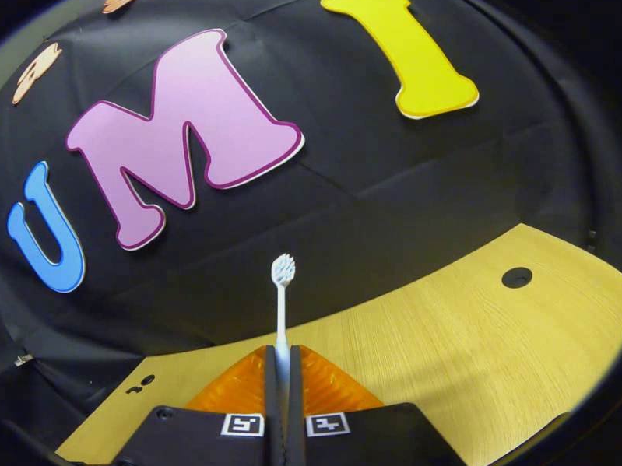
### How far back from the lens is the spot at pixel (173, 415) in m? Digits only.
0.051

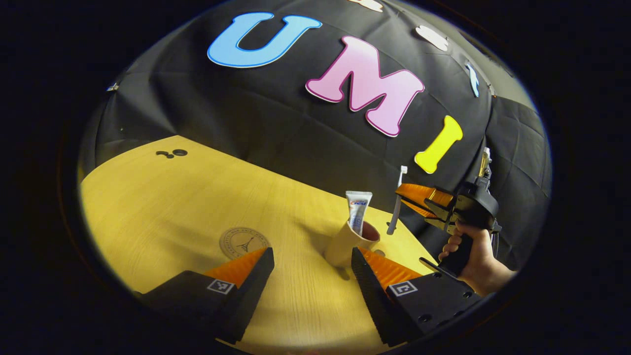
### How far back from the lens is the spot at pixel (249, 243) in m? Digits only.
0.243

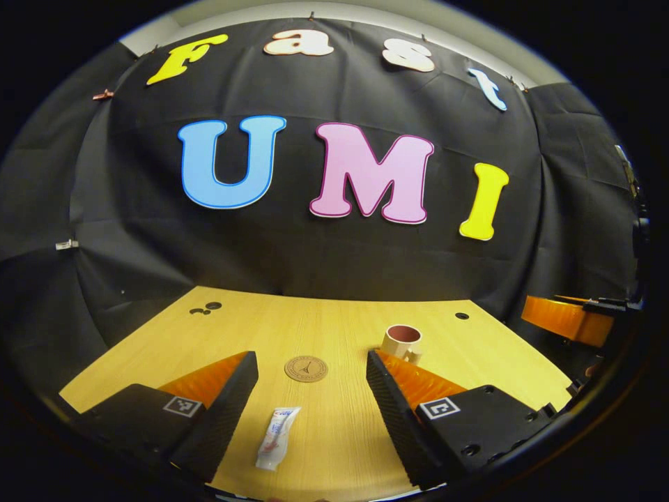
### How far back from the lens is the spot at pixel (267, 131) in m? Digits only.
0.538

